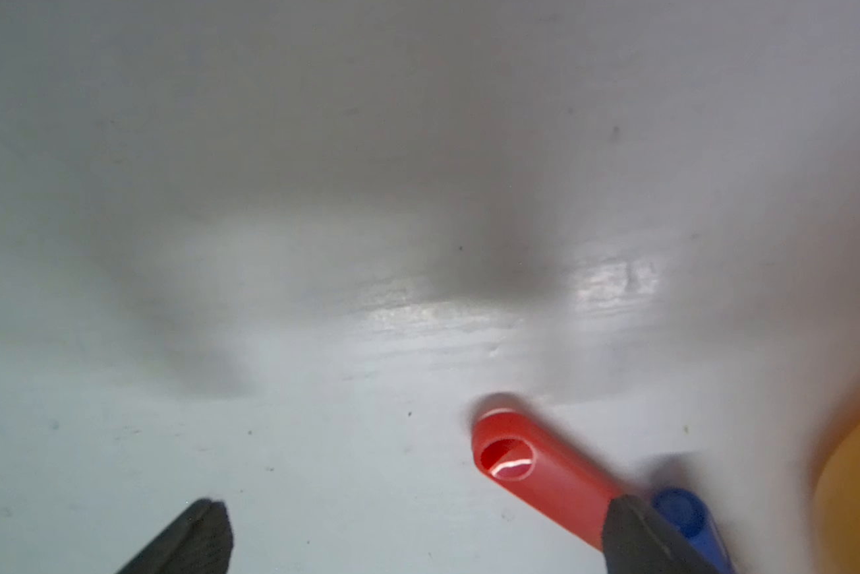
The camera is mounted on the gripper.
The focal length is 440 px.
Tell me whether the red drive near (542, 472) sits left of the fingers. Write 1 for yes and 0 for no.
0
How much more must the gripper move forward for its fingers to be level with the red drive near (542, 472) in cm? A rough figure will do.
2
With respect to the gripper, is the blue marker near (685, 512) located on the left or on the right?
right
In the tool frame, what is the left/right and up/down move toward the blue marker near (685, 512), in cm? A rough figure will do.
7 to the right; 2 down
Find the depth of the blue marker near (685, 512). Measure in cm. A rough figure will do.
12
